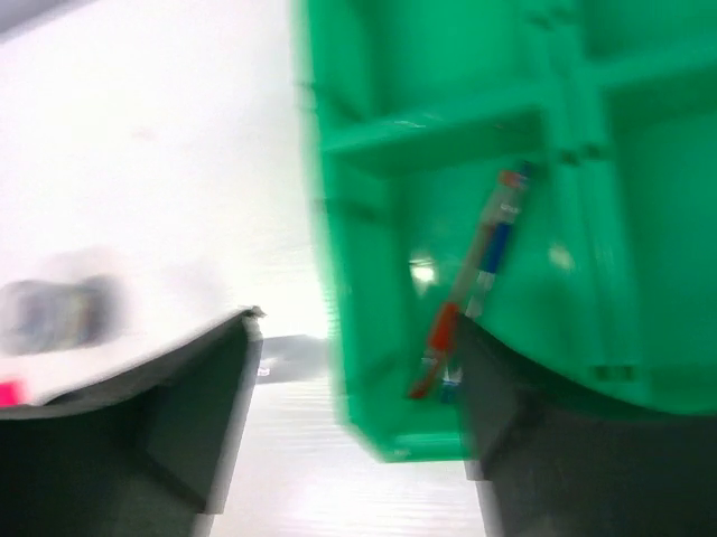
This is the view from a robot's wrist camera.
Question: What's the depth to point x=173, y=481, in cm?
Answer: 10.5 centimeters

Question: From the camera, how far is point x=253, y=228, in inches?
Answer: 13.2 inches

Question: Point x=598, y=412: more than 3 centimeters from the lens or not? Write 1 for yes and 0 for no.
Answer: 1

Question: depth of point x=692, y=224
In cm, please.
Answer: 23.5 centimeters

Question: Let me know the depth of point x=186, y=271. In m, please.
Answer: 0.354 meters

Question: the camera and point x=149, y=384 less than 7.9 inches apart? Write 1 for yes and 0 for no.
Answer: 1

